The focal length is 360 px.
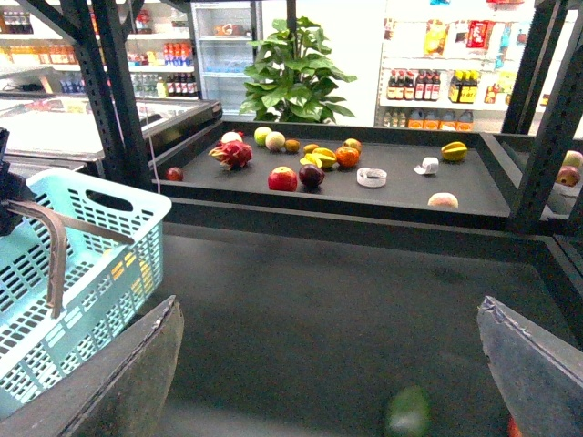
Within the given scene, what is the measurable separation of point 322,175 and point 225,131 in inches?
27.32

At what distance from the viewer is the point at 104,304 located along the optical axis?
1.643ft

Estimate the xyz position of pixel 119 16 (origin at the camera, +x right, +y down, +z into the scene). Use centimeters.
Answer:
(-42.1, -50.5, 87.8)

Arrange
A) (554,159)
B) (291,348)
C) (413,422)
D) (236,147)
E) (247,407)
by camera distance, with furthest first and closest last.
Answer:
(236,147) > (554,159) > (291,348) > (247,407) > (413,422)

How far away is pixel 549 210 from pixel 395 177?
0.471 m

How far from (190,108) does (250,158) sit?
1.272 ft

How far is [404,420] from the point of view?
473mm

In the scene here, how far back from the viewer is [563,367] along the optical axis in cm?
7.1

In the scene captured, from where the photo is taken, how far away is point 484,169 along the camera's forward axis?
4.258ft

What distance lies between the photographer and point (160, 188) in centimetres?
105.8

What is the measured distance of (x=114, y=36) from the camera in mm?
867

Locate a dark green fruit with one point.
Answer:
[407, 412]

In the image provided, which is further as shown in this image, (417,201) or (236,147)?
(236,147)

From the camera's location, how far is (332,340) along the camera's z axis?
0.645 meters

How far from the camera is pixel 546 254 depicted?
0.770m

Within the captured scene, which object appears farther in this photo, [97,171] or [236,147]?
[236,147]

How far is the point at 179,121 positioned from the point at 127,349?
1457mm

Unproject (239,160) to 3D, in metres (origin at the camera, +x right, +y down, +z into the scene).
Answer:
(-0.192, -0.228, 1.324)
